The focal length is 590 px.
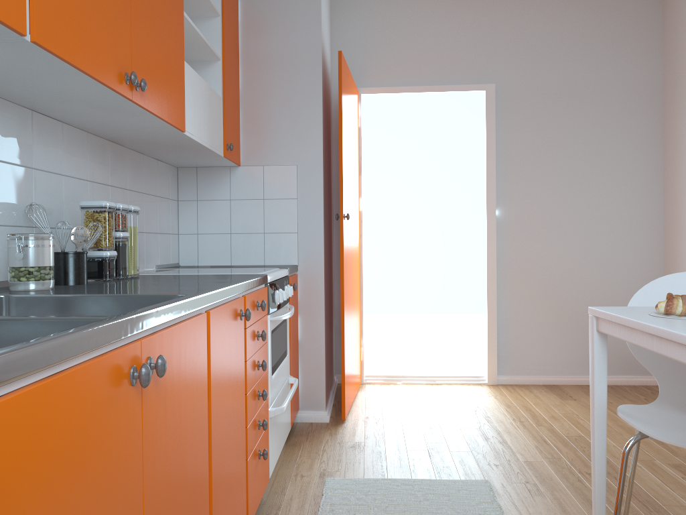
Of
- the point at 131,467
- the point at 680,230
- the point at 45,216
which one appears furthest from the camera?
the point at 680,230

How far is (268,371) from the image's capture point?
230cm

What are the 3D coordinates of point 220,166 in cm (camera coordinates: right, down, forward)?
(-58, -47, 329)

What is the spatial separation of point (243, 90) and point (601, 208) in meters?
2.52

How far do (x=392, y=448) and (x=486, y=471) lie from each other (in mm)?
467

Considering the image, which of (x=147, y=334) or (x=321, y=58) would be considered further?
(x=321, y=58)

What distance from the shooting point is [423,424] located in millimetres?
3205

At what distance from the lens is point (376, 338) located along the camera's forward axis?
12851mm

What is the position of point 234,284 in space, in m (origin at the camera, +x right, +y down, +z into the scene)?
(-0.26, 0.10, 1.73)

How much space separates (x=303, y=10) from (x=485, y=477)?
99.0 inches

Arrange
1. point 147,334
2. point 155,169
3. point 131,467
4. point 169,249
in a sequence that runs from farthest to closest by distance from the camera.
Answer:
1. point 169,249
2. point 155,169
3. point 147,334
4. point 131,467

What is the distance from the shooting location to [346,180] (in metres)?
3.39

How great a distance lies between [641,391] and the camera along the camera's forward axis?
12.6 ft

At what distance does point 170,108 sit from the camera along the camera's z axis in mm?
2119

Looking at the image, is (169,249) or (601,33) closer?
(169,249)

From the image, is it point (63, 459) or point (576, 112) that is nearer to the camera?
point (63, 459)

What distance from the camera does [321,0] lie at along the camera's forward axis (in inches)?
128

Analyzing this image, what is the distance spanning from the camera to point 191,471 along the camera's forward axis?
1.29 metres

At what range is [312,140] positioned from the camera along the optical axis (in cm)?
326

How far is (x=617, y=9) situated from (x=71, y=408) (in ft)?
14.4

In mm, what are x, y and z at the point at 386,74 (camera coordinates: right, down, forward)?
(429, -1225, 4133)

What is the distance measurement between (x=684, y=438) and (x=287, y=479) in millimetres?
1495

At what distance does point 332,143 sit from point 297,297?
1.38 m
